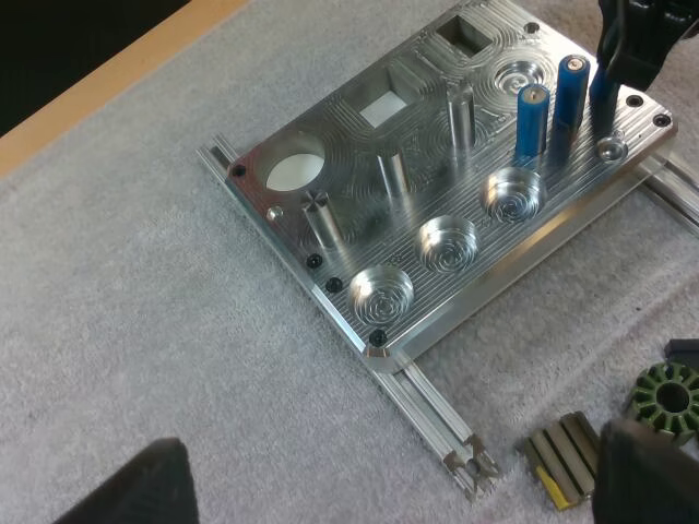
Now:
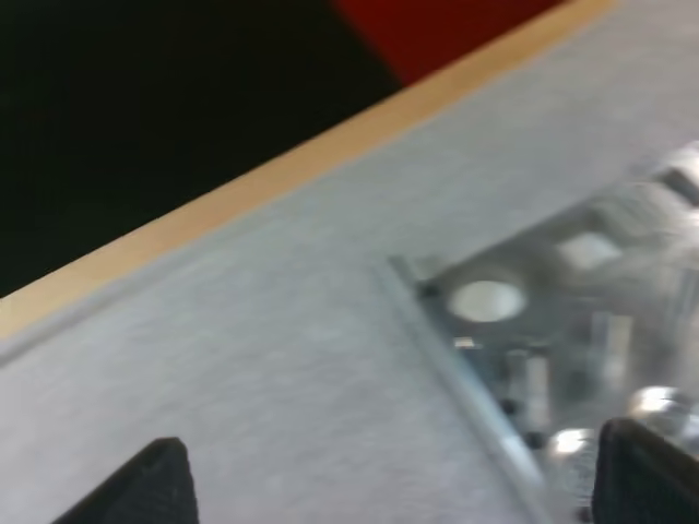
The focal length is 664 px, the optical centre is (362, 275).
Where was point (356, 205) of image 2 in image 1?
[177, 104]
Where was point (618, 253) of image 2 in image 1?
[408, 105]
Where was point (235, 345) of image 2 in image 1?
[72, 259]
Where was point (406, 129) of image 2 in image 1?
[219, 20]
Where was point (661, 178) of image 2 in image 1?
[441, 28]
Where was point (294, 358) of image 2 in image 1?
[131, 261]
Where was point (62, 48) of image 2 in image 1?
out of view
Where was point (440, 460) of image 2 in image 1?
[274, 325]
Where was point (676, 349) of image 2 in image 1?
[455, 183]
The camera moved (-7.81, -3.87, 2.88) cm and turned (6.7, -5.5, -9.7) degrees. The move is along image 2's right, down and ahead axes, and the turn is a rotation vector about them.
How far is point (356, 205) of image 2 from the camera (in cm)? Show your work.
Match in image 1: (177, 104)
Lens distortion: small
Without the rotation = (177, 104) rotated by (-6.7, 5.5, 9.7) degrees = (271, 165)
Shift in x = 271 - 356 = -85 px
Pixels from centre = 271 - 362 = -91 px
Depth = (focal length · move right - pixels from centre · move ahead) / shift = (664 · (-7.81) - (-91) · 2.88) / (-85) = (-5185.84 - (-262.08)) / (-85) = -4923.76 / (-85) = 57.9 cm
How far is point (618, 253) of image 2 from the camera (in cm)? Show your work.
Match in image 1: (408, 105)
Lens distortion: small
Without the rotation = (408, 105) rotated by (-6.7, 5.5, 9.7) degrees = (492, 199)
Shift in x = 492 - 618 = -126 px
Pixels from centre = 492 - 362 = 130 px
Depth = (focal length · move right - pixels from centre · move ahead) / shift = (664 · (-7.81) - 130 · 2.88) / (-126) = (-5185.84 - 374.4) / (-126) = -5560.24 / (-126) = 44.1 cm
